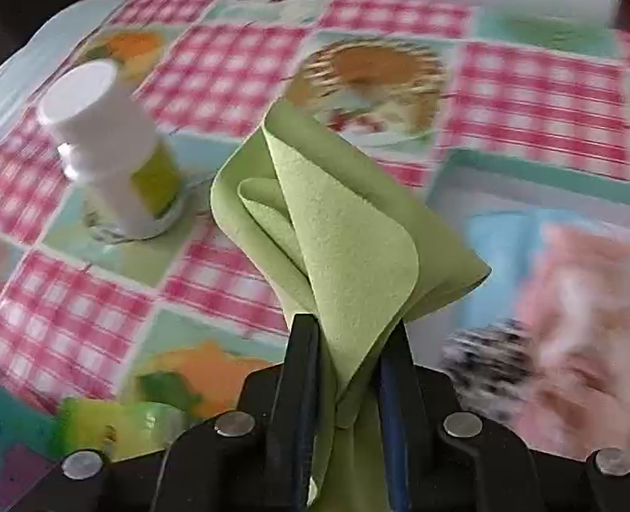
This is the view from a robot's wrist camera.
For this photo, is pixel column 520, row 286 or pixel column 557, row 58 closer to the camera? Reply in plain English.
Pixel column 520, row 286 is in front.
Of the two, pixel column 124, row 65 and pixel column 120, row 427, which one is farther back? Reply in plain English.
Probably pixel column 124, row 65.
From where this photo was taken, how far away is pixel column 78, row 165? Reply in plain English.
That's 23.7 centimetres.
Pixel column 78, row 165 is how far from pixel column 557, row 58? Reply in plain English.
Estimated: 31.8 centimetres.
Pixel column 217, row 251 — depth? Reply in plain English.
Estimated at 27.8 centimetres.
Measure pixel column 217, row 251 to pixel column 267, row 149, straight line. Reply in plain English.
Just about 15.9 centimetres.
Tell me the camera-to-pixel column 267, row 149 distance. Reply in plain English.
It's 12.7 centimetres away.
